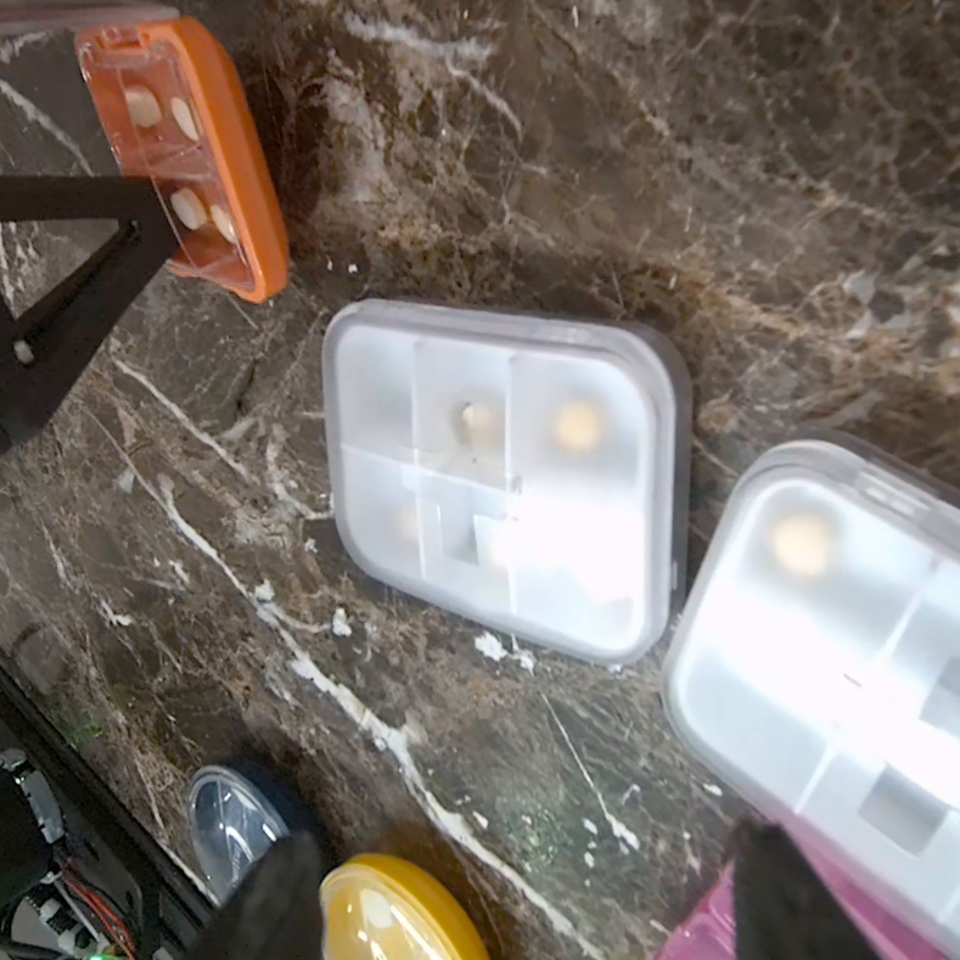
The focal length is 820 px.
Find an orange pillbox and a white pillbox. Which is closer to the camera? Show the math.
Orange pillbox: at (205, 149), depth ≈ 21.2 cm
White pillbox: at (503, 483), depth ≈ 18.3 cm
Depths: 18.3 < 21.2
Closer to the camera: white pillbox
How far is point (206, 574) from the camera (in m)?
0.310
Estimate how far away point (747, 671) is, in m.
0.161
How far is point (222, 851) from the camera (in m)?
0.320
